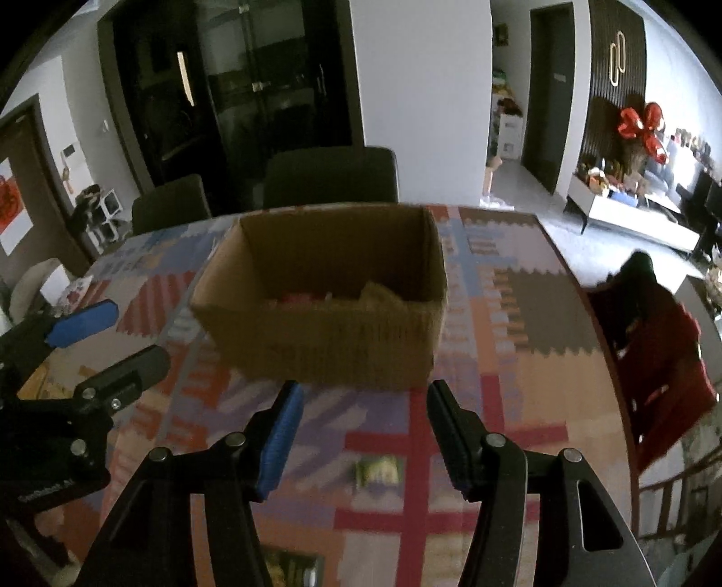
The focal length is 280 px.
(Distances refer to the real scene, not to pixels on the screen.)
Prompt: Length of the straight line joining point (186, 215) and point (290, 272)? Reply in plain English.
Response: It comes to 25.8 inches.

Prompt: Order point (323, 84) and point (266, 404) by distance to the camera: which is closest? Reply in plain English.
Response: Point (266, 404) is closer.

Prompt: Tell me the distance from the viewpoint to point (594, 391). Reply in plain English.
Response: 10.6 inches.

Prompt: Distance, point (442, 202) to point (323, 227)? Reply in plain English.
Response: Just about 49.3 inches.

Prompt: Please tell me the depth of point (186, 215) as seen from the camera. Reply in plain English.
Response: I'd say 28.9 inches.

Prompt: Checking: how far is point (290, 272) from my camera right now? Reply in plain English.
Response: Close to 14.8 inches.

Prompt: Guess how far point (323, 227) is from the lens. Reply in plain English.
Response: Approximately 12.5 inches.

